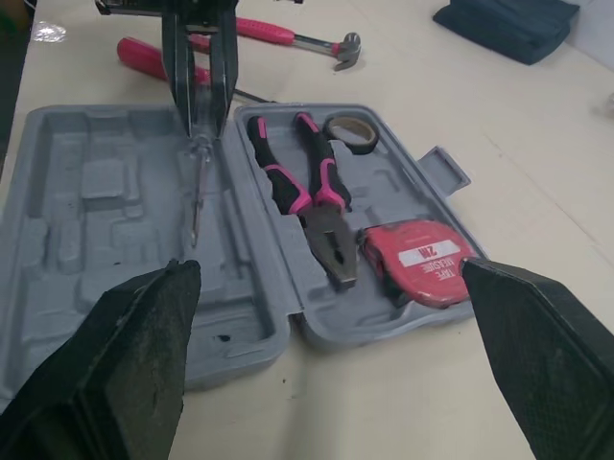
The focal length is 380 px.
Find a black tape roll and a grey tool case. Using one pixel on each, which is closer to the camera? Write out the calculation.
Black tape roll: at (359, 134), depth ≈ 29.4 cm
Grey tool case: at (97, 216), depth ≈ 19.8 cm
Depths: 19.8 < 29.4
Answer: grey tool case
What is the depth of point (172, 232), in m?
0.20
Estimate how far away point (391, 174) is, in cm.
26.4
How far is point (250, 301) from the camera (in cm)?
18.1
